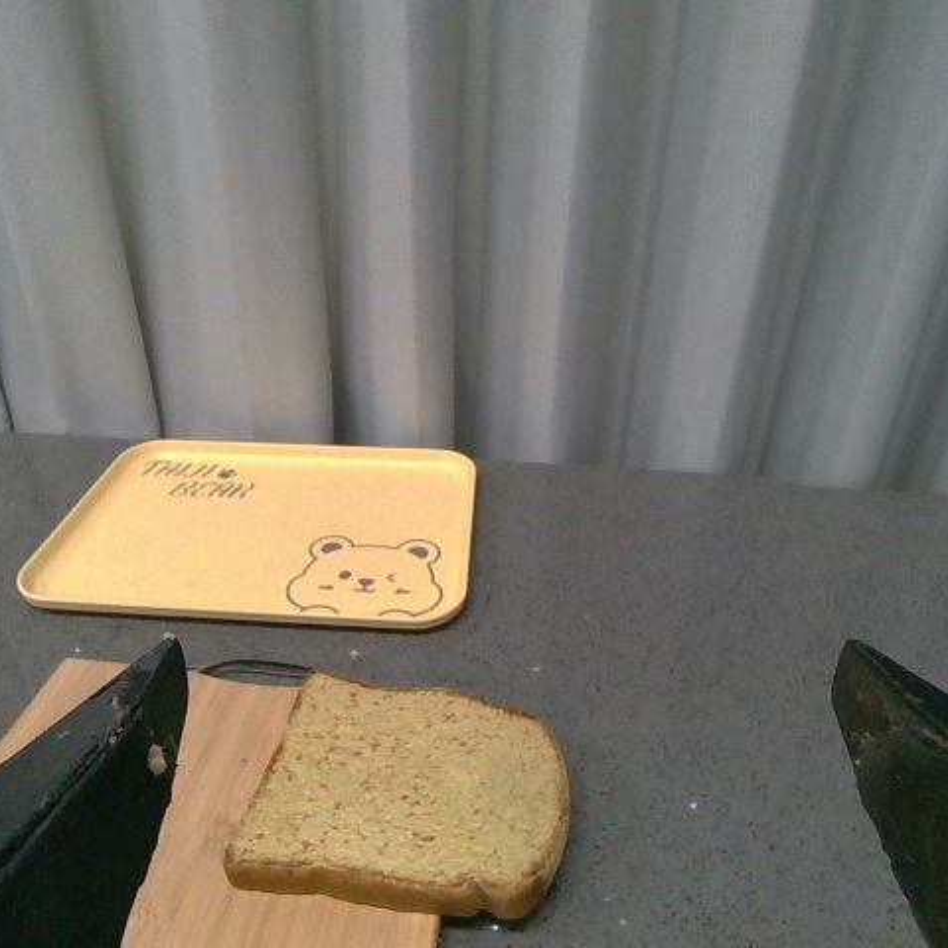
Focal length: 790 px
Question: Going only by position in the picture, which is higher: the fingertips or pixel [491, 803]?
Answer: The fingertips.

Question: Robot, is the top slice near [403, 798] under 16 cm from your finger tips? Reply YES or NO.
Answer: NO.

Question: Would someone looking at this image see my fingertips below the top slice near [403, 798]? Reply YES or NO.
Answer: NO.

